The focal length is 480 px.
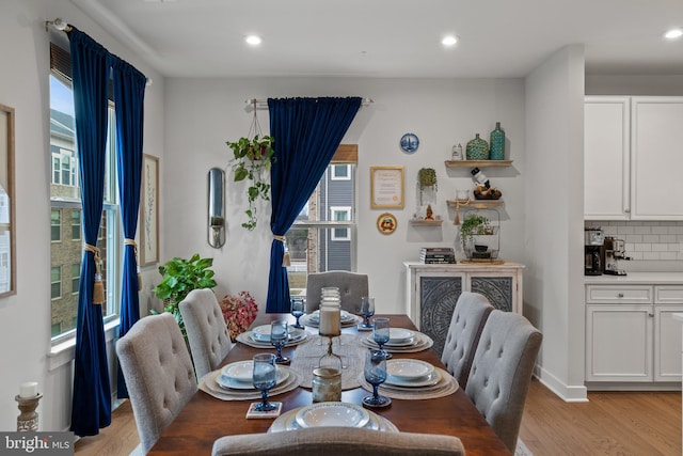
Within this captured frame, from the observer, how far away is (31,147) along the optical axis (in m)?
2.55

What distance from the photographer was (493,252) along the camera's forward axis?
4.52 meters

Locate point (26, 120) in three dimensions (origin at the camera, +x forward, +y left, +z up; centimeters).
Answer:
(250, 163, 56)

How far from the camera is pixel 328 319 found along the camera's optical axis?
6.44 ft

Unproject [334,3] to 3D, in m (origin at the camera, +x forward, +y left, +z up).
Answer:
(2.98, 0.04, 1.38)

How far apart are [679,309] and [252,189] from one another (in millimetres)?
3638

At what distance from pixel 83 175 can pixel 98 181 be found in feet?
0.40

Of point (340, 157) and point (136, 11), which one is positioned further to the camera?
point (340, 157)

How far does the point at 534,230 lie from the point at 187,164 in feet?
10.7

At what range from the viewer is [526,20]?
325 cm

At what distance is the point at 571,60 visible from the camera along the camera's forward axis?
145 inches

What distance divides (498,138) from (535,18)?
1.39m

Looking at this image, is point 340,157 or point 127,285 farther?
point 340,157

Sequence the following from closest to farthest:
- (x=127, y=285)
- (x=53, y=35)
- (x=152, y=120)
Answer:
1. (x=53, y=35)
2. (x=127, y=285)
3. (x=152, y=120)

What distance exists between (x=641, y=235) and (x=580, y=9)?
2272 mm

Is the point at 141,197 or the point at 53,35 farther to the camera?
the point at 141,197

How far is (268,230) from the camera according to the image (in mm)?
4559

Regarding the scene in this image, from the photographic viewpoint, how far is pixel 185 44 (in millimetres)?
3668

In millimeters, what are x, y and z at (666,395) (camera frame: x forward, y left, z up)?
(3770, -2539, -1309)

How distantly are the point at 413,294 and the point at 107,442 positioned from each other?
8.20 feet

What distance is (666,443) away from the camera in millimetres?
2936

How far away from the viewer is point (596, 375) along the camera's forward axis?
12.4ft

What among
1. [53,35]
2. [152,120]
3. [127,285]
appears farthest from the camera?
[152,120]
